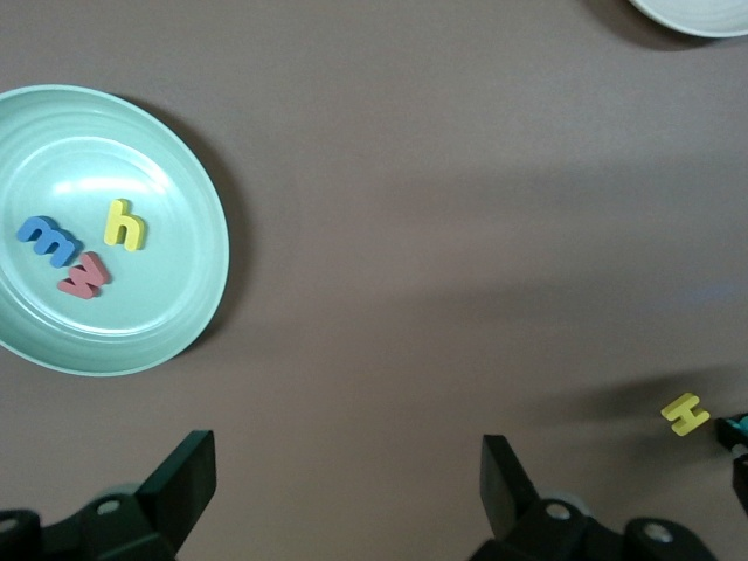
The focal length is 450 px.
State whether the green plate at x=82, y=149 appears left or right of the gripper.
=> Left!
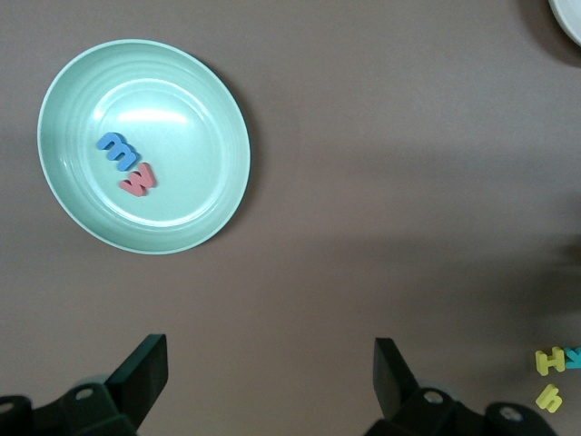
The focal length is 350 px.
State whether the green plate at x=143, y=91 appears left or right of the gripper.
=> Left!
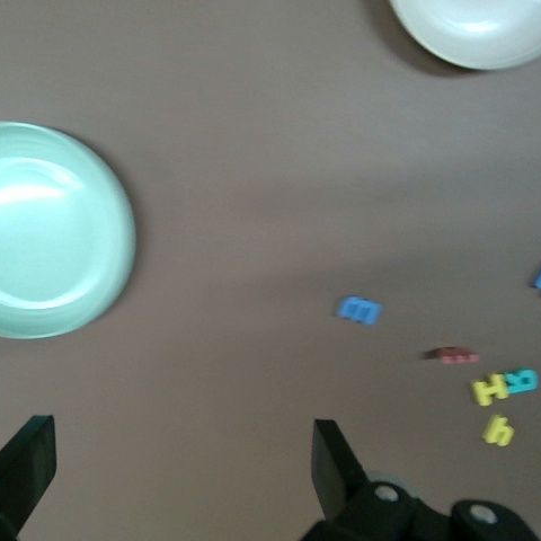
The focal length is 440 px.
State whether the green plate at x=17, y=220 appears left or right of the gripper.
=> Left!
